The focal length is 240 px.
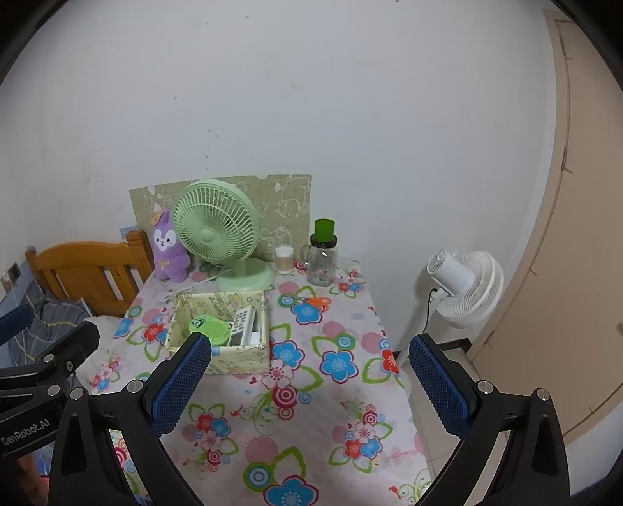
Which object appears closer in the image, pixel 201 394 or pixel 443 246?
pixel 201 394

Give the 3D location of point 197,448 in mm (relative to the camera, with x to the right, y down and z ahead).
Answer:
(-201, 326, 303)

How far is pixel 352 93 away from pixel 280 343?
0.679 metres

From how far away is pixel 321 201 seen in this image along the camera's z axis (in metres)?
0.711

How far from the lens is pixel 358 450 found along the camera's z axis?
0.324 m

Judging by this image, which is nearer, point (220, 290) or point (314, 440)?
point (314, 440)

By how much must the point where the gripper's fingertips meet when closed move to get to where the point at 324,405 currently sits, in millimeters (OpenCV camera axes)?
(26, 228, 272)

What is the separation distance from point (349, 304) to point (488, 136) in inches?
30.94

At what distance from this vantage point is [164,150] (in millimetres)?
559

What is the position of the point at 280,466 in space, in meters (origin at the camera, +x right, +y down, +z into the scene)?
(-0.049, 0.336, 0.297)

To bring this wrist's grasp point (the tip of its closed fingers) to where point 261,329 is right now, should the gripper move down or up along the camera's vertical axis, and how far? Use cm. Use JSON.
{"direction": "down", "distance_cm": 8.3}

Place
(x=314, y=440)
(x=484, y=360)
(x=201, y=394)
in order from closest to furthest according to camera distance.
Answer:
1. (x=314, y=440)
2. (x=201, y=394)
3. (x=484, y=360)

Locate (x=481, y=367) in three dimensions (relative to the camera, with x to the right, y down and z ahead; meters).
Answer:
(1.068, 0.626, 1.110)

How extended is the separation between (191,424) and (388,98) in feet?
3.018

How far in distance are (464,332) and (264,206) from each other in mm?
1385

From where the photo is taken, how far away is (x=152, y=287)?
661 millimetres

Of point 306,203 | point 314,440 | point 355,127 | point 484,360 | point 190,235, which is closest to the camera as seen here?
point 314,440

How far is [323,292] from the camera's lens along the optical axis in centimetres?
67.7

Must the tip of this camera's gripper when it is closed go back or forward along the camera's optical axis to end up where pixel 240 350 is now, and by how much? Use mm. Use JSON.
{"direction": "forward", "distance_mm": 267}

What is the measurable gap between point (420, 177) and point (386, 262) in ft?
1.110

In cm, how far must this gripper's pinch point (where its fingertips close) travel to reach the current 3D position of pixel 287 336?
43.7

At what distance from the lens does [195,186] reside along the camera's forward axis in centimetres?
44.5

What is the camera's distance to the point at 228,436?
13.14 inches

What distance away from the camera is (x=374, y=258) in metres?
0.848

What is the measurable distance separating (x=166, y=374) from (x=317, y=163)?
0.666 meters

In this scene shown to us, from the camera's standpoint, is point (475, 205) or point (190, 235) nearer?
point (190, 235)

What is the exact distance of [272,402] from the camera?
404mm
